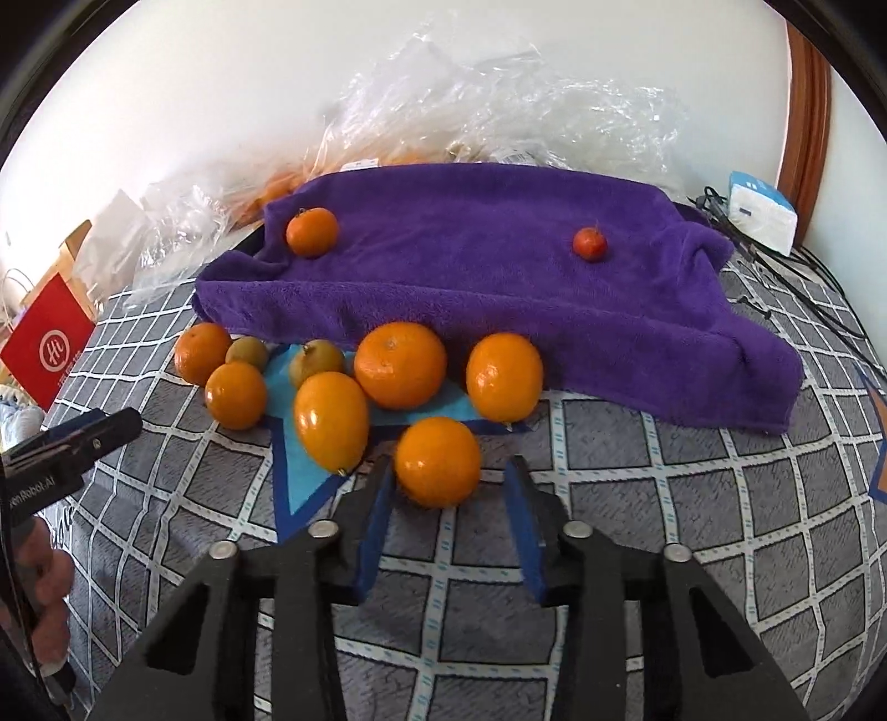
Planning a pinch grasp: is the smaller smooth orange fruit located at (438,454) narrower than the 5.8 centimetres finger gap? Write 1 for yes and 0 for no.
1

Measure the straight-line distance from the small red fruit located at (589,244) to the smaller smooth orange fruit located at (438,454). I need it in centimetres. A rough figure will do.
17

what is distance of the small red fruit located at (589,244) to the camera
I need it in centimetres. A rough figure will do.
19

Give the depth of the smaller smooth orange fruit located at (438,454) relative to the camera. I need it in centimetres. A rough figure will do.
11

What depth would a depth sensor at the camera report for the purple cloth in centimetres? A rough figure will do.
22

